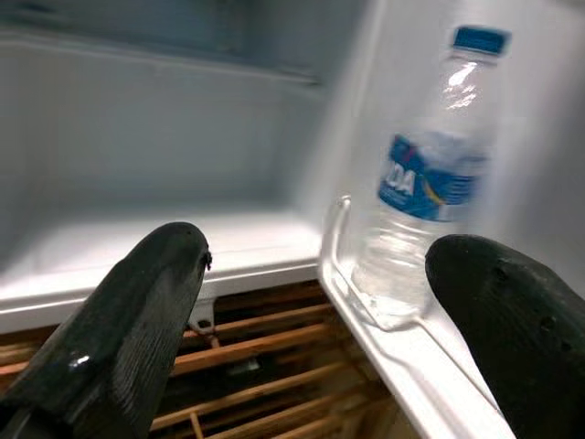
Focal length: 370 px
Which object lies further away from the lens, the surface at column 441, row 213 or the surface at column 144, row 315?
the surface at column 441, row 213
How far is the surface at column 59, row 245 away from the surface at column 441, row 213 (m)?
about 0.379 m
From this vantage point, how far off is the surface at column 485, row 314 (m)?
about 0.077 m
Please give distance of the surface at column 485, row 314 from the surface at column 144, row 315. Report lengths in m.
about 0.067 m
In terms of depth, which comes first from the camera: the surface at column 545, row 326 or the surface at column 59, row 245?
the surface at column 545, row 326
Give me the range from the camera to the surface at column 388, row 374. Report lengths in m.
about 0.250 m
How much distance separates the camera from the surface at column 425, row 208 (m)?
about 0.231 m
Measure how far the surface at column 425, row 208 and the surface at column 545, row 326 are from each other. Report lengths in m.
about 0.175 m
